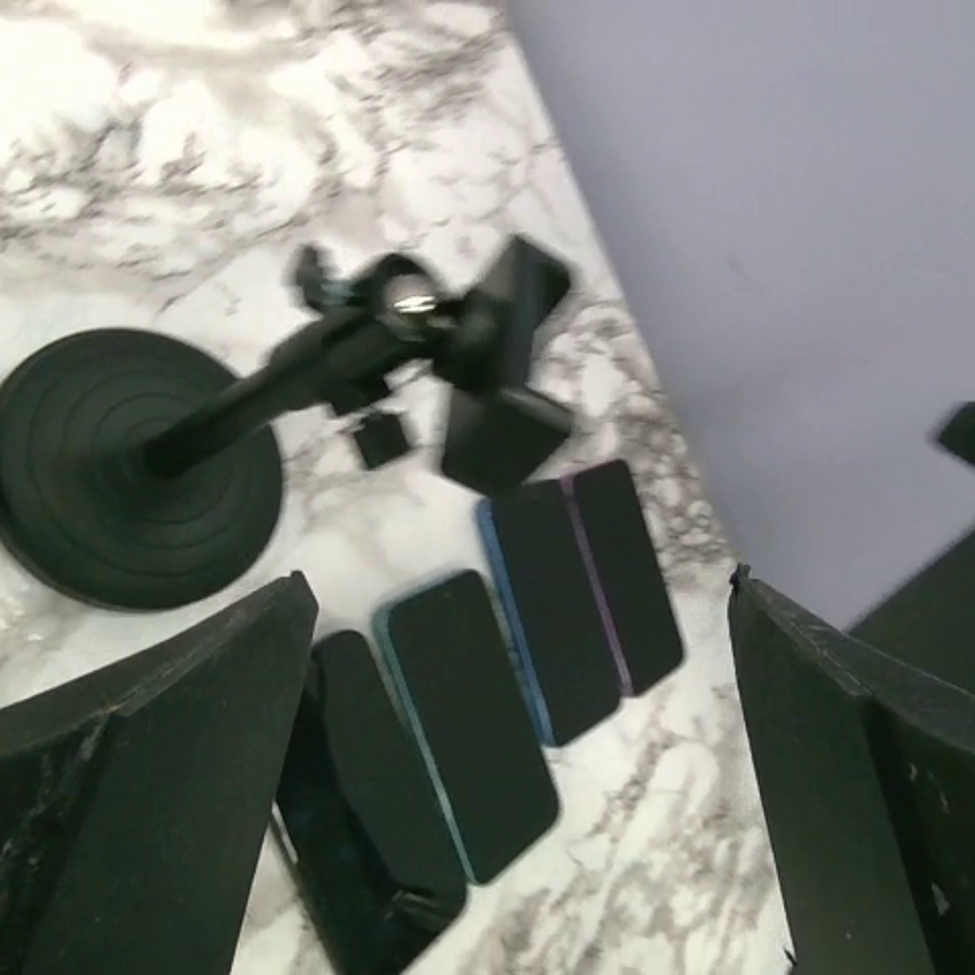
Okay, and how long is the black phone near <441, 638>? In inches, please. 5.6
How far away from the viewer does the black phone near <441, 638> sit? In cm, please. 39.5
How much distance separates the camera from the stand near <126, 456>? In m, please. 0.296
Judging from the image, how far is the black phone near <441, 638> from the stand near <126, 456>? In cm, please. 16.7
